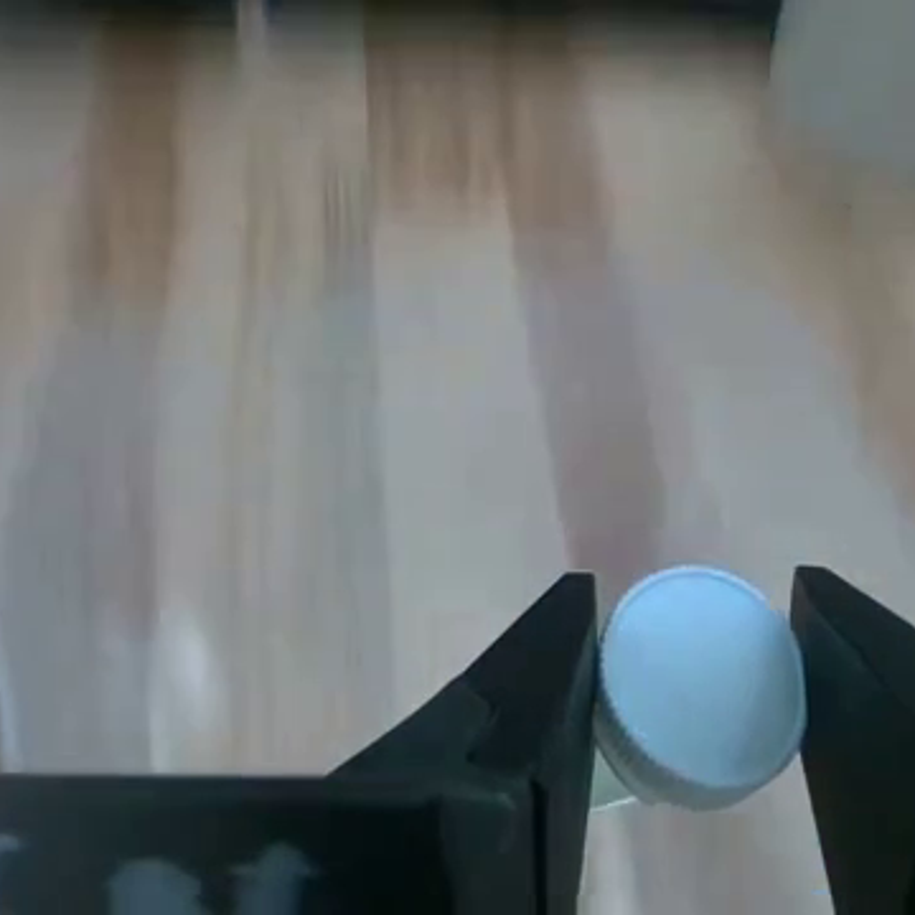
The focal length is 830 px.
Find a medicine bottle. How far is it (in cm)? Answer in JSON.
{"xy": [700, 687], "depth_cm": 9.1}
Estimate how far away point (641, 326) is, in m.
0.264
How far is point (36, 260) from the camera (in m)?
0.237
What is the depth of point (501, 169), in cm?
29.7
